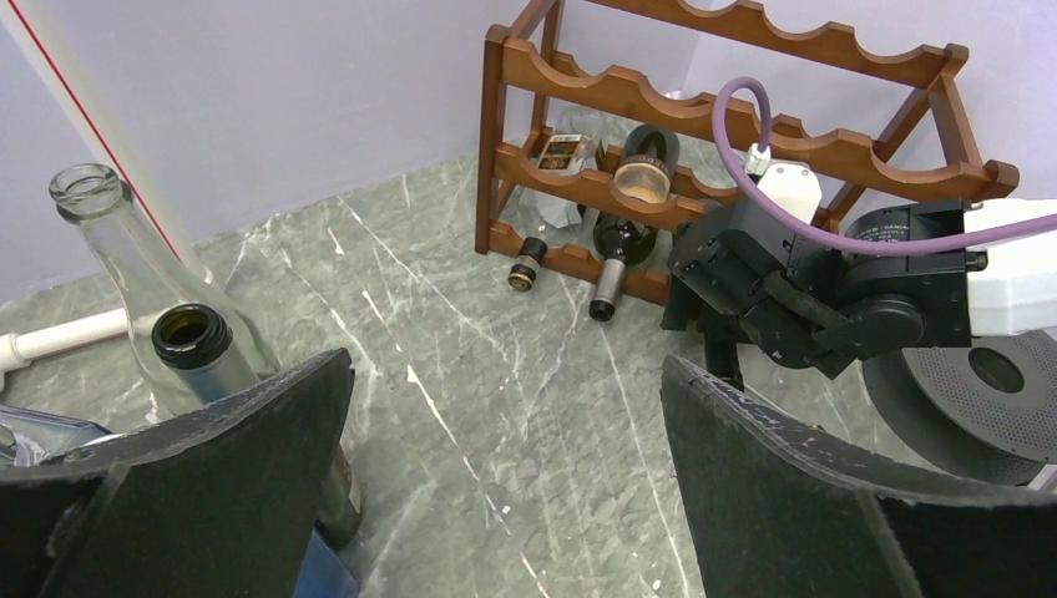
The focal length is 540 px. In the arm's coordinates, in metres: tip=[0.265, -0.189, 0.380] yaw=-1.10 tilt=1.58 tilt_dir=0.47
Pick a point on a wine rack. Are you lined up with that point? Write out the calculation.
Wine rack: at (586, 81)
Spot straight below the gripper: below the image
Error right in the image: about 0.064 m
Error up in the image: about 0.360 m
Image right, in the arm's axes = (cos(yaw), sin(yaw)) = (cos(-1.10), sin(-1.10)) = (0.454, -0.891)
Image up, in the arm's axes = (-sin(yaw), cos(yaw)) = (0.891, 0.454)
Move = error right * image right + error up * image up = 0.064 * (0.454, -0.891) + 0.360 * (0.891, 0.454) = (0.350, 0.106) m
New position = tip + move = (0.265, -0.189) + (0.350, 0.106) = (0.615, -0.083) m
Length of the move = sqrt(0.350^2 + 0.106^2) = 0.366 m
Lined up (within 0.02 m)? 0.366 >= 0.02, so no
